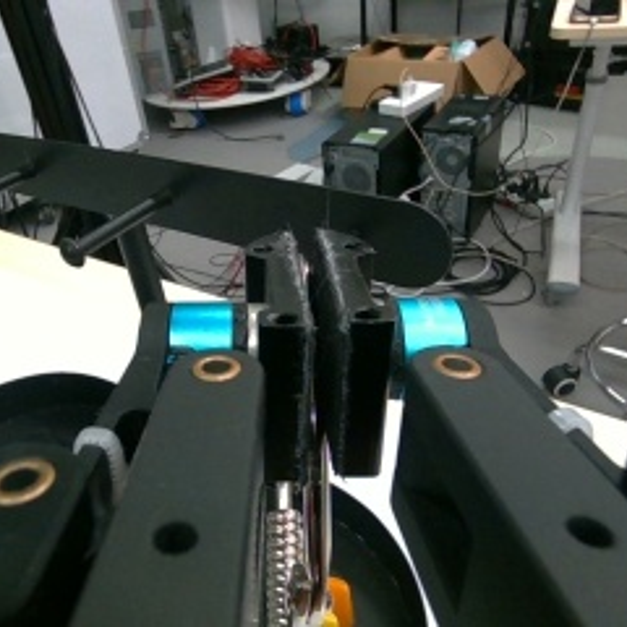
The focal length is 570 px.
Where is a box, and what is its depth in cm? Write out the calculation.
Location: (398, 56)
Opposite edges: (345, 72), (519, 66)
Size in the image = √((519 - 345)² + (72 - 66)²) = 174 px
Real size ≈ 73.1 cm
Distance from the camera = focal length · real size / size in the image = 570 · 73.1 / 174 = 239.5 cm
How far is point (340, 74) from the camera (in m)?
3.014
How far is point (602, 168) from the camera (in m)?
1.929
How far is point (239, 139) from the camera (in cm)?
256.2
